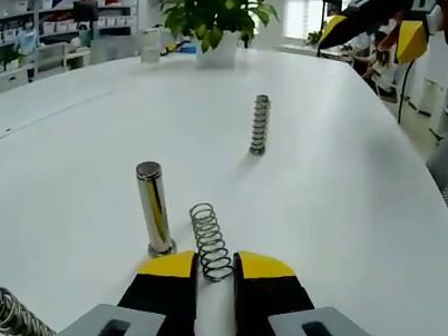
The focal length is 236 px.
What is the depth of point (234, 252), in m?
0.128
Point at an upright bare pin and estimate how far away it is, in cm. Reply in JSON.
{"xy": [153, 208], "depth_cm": 10.4}
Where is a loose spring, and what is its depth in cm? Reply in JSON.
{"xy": [209, 244], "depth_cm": 13.1}
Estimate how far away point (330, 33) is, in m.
0.203
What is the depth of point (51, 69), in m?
2.250
